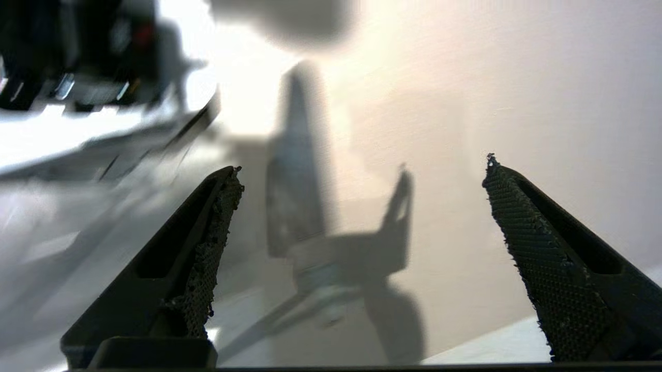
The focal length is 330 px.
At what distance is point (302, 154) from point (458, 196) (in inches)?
4.07

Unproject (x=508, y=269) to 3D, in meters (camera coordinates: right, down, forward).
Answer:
(0.124, 0.057, 0.235)

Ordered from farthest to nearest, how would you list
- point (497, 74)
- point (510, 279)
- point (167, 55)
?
point (510, 279)
point (497, 74)
point (167, 55)

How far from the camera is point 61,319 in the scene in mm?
166

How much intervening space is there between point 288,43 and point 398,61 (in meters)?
0.060

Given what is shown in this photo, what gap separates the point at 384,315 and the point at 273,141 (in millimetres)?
131

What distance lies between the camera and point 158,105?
0.155 metres

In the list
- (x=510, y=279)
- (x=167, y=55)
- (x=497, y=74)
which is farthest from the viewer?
(x=510, y=279)

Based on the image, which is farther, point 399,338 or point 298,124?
point 399,338

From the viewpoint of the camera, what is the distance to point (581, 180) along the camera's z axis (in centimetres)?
23.5

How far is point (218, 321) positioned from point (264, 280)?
1.33 inches

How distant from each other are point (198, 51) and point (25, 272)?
0.136 meters

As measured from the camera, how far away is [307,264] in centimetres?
19.3

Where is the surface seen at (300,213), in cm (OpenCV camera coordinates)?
(-1.8, 1.4, 18.6)

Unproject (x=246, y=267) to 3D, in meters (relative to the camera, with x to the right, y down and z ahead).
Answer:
(-0.047, 0.044, 0.183)

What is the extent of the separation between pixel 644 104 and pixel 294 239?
264 millimetres

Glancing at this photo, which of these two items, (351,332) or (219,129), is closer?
(219,129)

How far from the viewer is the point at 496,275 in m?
0.233

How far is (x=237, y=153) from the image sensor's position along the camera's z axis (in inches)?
6.65

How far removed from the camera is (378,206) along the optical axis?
0.646 ft

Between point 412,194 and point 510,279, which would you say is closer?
point 412,194

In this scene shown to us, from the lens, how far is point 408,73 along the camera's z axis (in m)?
0.185

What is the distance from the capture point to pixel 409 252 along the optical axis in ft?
0.687
